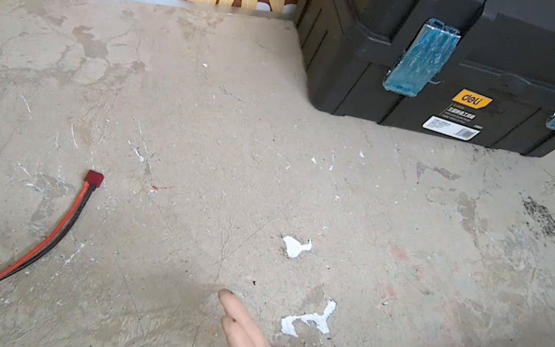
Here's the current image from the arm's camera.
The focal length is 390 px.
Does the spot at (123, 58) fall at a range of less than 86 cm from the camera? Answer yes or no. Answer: yes
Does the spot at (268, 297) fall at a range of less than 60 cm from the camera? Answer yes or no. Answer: yes
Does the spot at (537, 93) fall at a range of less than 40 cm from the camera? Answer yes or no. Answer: no
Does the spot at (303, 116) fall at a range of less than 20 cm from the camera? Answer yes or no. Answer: no
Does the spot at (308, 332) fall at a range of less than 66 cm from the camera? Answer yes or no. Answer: yes
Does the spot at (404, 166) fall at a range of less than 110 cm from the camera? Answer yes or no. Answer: yes
